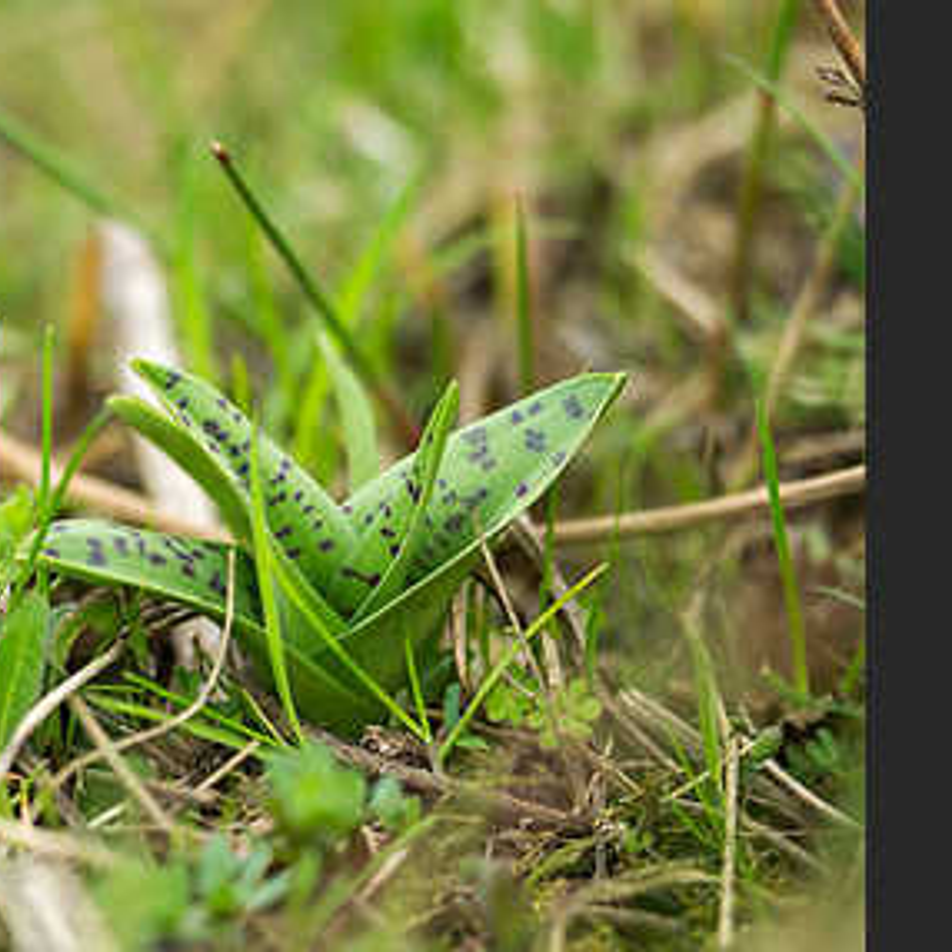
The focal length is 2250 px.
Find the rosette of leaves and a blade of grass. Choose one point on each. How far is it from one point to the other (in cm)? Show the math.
Rosette of leaves: at (321, 547), depth ≈ 45.0 cm
Blade of grass: at (267, 590), depth ≈ 42.6 cm
Difference across the image ≈ 1.4 cm
Depth difference = 45.0 - 42.6 = 2.4 cm
Distance = √(difference across the image² + depth difference²) = √(1.4² + 2.4²) = 2.8 cm
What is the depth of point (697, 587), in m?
0.51
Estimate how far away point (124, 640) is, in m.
0.46
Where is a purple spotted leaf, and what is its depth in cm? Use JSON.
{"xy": [480, 507], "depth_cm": 44.1}
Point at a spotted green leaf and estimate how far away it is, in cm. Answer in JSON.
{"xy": [208, 597], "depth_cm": 44.4}
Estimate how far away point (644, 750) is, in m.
0.46
